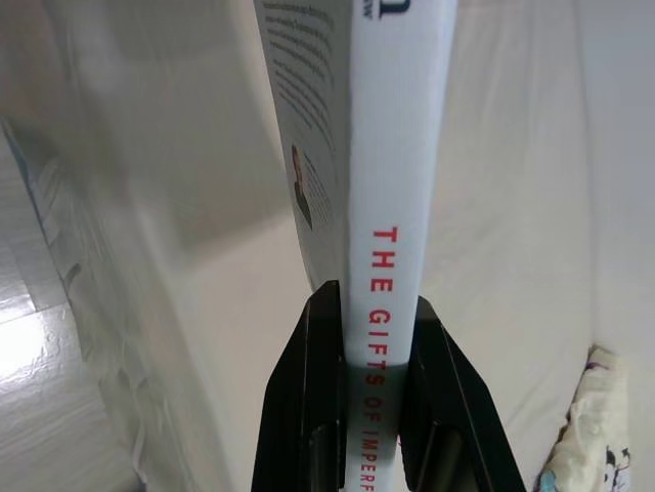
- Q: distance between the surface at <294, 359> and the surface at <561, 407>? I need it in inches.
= 34.1
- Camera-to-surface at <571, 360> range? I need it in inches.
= 31.1
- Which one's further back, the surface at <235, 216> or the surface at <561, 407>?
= surface at <561, 407>
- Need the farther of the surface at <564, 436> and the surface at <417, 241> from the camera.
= surface at <564, 436>
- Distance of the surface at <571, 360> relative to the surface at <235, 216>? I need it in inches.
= 29.7
